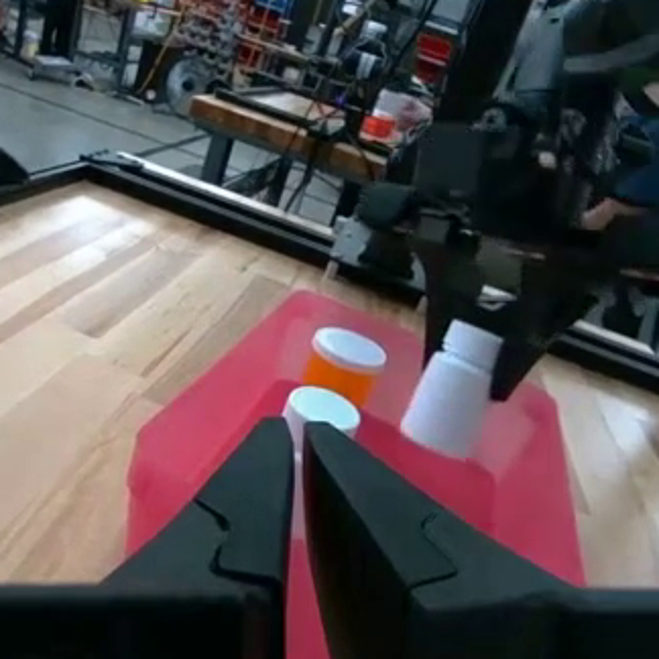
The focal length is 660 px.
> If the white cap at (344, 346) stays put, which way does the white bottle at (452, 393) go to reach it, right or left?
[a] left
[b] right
a
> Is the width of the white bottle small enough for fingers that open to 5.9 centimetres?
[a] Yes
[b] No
a
